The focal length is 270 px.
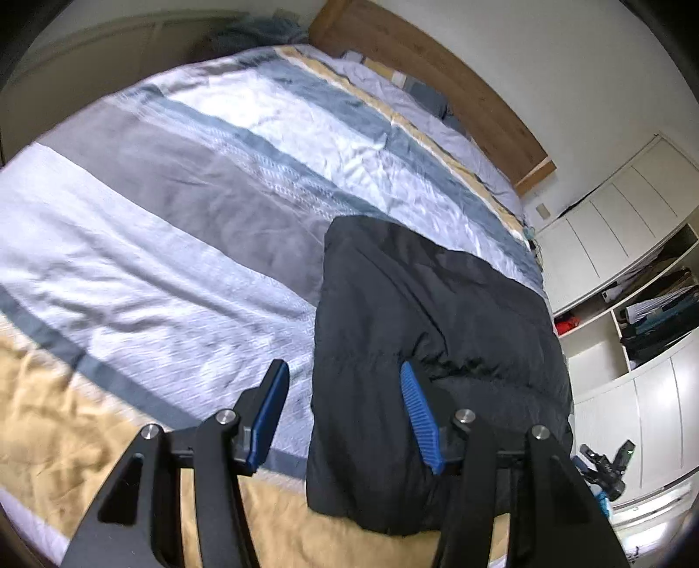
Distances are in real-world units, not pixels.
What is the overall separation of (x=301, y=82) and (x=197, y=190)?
2.230ft

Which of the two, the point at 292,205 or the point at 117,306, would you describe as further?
the point at 292,205

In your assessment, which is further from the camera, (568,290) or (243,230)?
(568,290)

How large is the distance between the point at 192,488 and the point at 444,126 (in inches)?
63.49

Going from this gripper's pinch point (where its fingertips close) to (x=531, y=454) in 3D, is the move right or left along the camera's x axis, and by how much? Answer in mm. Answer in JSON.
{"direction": "right", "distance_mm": 53}

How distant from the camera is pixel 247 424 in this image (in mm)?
70

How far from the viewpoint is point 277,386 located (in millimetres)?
92

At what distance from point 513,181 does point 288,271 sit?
6.438 ft

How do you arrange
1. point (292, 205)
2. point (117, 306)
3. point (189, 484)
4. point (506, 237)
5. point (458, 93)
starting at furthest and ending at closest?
point (458, 93)
point (506, 237)
point (292, 205)
point (117, 306)
point (189, 484)

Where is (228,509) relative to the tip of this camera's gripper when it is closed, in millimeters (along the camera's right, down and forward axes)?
(-25, 12, -91)

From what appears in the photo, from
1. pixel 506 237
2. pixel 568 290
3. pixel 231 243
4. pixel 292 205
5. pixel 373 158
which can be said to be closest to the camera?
pixel 231 243

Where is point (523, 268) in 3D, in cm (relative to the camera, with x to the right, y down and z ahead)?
(79.0, -10.8, 100.6)

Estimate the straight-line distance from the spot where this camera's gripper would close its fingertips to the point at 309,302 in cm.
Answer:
20.3

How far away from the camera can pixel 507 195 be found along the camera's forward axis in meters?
1.329

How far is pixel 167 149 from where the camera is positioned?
11.66 inches

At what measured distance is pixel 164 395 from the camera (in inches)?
7.45

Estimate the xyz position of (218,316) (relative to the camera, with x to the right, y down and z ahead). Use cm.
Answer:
(-13.2, 2.4, 25.6)

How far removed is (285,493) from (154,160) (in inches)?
17.57

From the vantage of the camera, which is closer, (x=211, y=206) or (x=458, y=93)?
(x=211, y=206)

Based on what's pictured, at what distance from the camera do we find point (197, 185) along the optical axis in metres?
0.305

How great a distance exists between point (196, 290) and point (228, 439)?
0.229 meters

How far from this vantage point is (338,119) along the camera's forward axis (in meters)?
0.649

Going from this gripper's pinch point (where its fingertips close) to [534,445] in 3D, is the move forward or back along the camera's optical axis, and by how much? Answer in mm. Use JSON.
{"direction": "back", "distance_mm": 76}

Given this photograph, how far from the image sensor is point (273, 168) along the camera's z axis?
0.407 m

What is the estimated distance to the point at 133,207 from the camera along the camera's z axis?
0.237 meters

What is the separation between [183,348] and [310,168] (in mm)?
385

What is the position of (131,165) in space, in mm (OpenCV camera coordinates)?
(-297, -177, 251)
